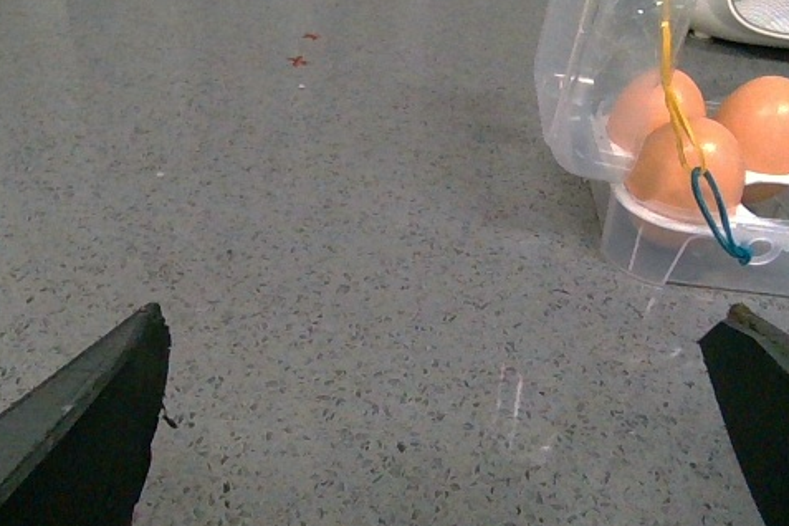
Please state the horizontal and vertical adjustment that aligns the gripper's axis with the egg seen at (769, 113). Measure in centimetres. 15.7 centimetres to the right, 4.1 centimetres down
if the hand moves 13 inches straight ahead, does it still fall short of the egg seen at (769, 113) no
